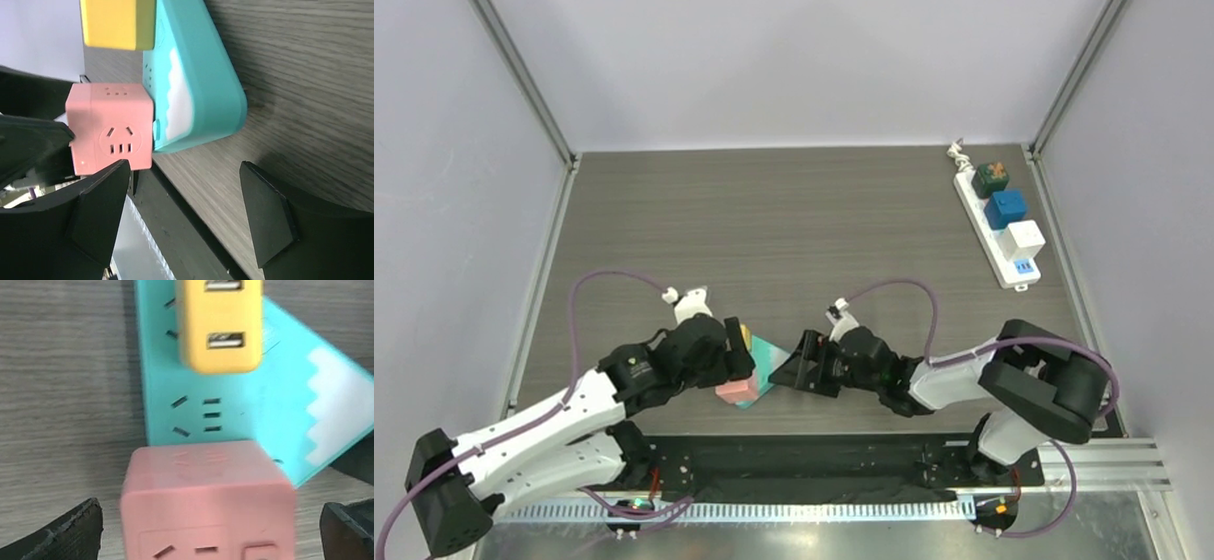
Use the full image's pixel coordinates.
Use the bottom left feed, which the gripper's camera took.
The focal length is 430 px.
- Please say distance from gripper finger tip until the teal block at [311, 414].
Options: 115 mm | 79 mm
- 79 mm
